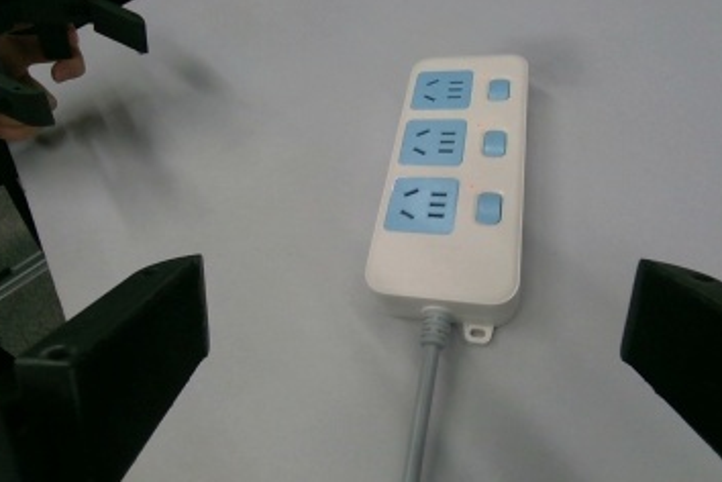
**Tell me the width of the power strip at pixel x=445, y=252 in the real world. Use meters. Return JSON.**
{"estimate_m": 0.068}

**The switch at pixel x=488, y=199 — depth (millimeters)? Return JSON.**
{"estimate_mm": 216}

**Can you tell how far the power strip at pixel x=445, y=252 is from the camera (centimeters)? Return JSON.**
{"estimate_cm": 20.6}

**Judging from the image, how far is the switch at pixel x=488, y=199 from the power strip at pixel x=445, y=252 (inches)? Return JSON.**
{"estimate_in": 1.4}

